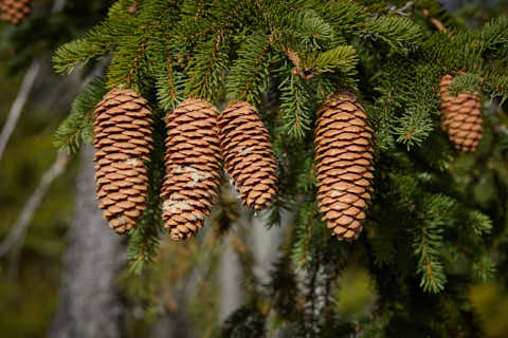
Q: What's the z-distance of the pine cone at (343,164) from the camera?
a) 24 cm
b) 41 cm
c) 14 cm
A: b)
Q: From the spot at (301,105), how far is the pine cone at (343,164)?
a) 4 cm
b) 6 cm
c) 13 cm
d) 9 cm
A: b)
Q: depth of the spot at (301,105)
a) 43 cm
b) 71 cm
A: a)
Q: what is distance between the spot at (354,179) and the spot at (140,61)
a) 20 cm
b) 10 cm
c) 41 cm
A: a)
